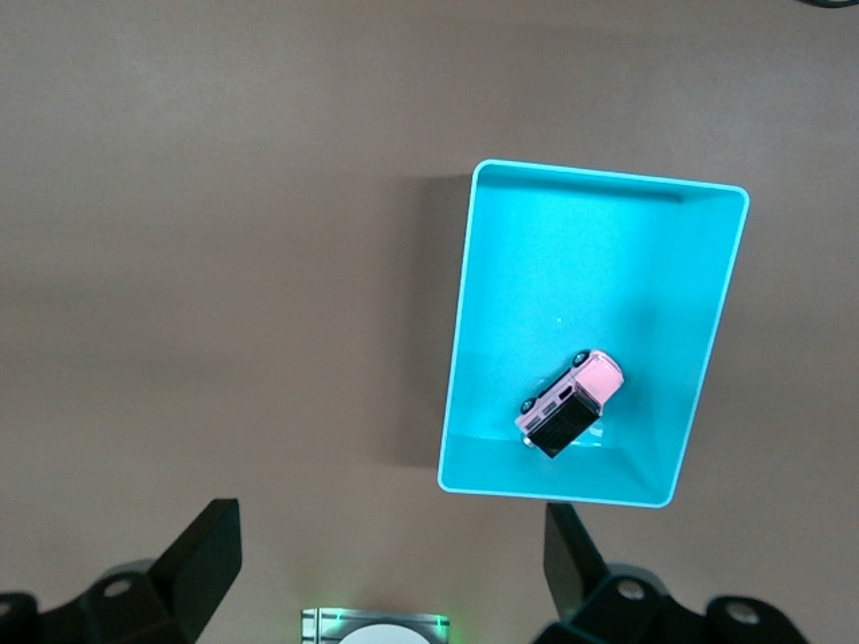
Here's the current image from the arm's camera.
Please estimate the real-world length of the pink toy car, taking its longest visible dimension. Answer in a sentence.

Based on the photo, the length of the pink toy car is estimated at 12.8 cm.

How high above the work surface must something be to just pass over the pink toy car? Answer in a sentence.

The top of the pink toy car is 5.4 cm above the work surface.

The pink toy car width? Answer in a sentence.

Side to side, the width of the pink toy car is about 5.7 cm.

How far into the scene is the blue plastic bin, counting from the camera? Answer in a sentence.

The distance between the camera and the blue plastic bin comes out to 55.0 cm.

